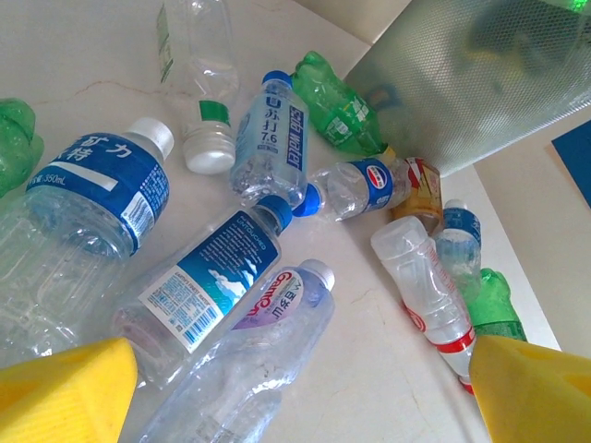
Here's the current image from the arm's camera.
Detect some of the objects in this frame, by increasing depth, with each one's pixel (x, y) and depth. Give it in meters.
clear plastic bottle: [75, 228], 0.172 m
green plastic bottle: [21, 149], 0.177 m
clear plastic bottle: [165, 320], 0.184 m
clear plastic bottle: [233, 393], 0.191 m
clear plastic bottle: [199, 78], 0.290 m
clear plastic bottle: [271, 142], 0.291 m
clear plastic bottle: [341, 191], 0.346 m
clear plastic bottle: [431, 298], 0.357 m
green plastic bottle: [337, 112], 0.404 m
green plastic bottle: [492, 312], 0.418 m
clear plastic bottle: [458, 247], 0.428 m

